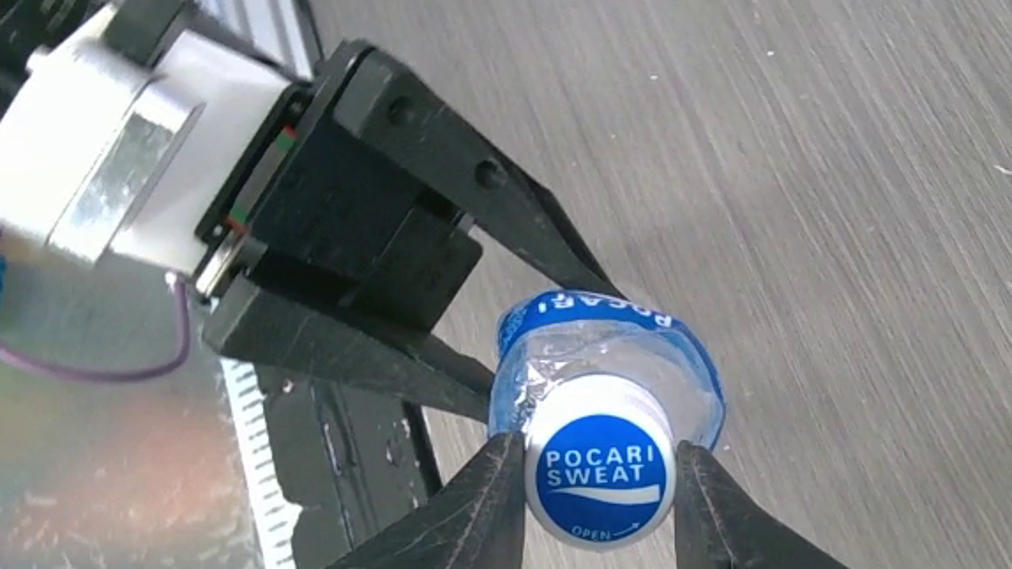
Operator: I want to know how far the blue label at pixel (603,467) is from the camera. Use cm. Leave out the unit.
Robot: 13.9
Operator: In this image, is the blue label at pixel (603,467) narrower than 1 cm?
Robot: No
